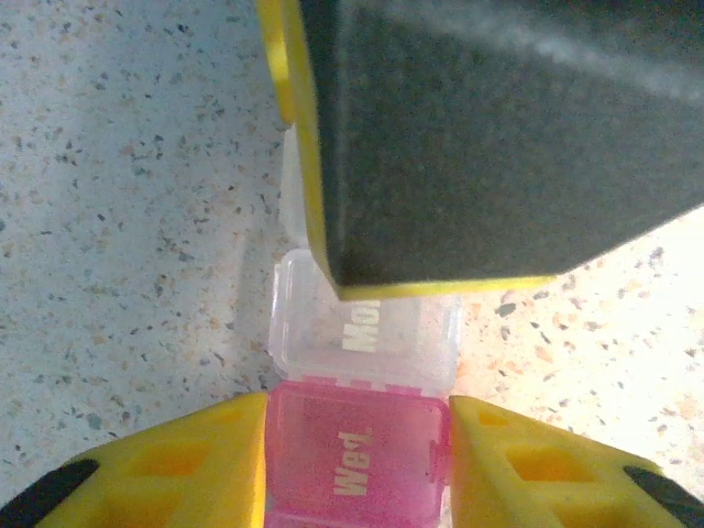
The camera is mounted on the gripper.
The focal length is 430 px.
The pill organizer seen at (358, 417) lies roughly 6 millimetres from the fingertips.
